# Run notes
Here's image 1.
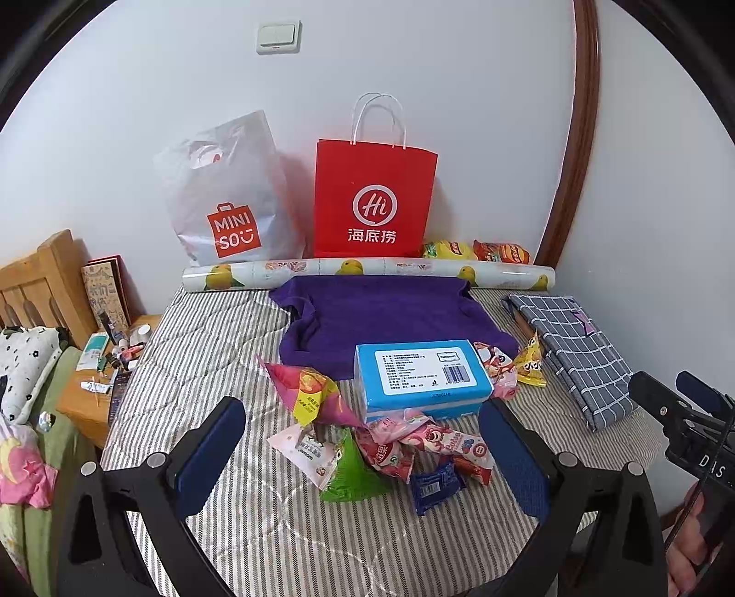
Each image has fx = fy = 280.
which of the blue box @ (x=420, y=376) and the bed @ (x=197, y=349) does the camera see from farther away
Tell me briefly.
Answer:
The bed is more distant.
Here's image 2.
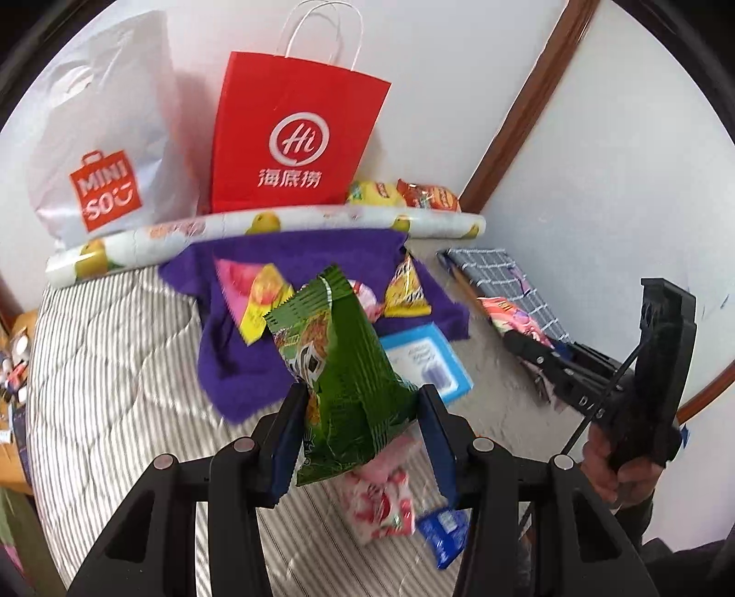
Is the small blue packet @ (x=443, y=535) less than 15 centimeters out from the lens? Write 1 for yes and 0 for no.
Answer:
0
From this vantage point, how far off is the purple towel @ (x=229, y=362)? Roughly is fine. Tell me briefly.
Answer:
That's 26 centimeters.
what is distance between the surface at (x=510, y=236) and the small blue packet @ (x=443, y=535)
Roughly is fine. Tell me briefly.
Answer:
Looks like 77 centimeters.
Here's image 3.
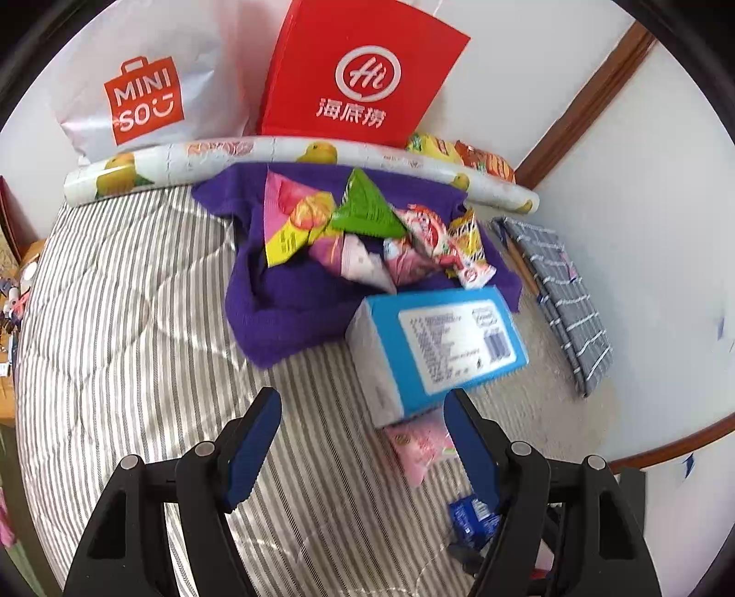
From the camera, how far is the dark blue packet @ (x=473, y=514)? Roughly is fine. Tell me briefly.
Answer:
Approximately 19 centimeters.
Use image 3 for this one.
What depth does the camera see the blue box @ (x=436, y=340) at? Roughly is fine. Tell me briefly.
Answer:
I'd say 21 centimeters.
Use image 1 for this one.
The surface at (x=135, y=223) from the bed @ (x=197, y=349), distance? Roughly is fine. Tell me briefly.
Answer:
Around 46 centimeters, point to point.
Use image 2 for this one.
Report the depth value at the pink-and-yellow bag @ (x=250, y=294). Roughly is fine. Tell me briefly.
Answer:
Its depth is about 26 centimeters.
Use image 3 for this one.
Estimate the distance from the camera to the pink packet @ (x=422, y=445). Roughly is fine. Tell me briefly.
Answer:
The pink packet @ (x=422, y=445) sits about 20 centimeters away.
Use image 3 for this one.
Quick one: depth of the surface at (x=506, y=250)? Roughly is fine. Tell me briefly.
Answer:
Approximately 45 centimeters.
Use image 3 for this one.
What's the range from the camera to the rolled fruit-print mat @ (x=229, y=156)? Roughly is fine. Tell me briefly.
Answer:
The camera is 25 centimeters from the rolled fruit-print mat @ (x=229, y=156).
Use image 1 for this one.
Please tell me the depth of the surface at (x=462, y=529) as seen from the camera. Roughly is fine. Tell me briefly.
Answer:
Approximately 22 centimeters.
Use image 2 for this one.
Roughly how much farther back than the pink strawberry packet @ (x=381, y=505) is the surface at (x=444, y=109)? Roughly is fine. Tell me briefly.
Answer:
The surface at (x=444, y=109) sits 28 centimeters further back.
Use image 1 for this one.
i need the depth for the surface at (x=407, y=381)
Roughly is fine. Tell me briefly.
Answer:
The surface at (x=407, y=381) sits about 31 centimeters away.
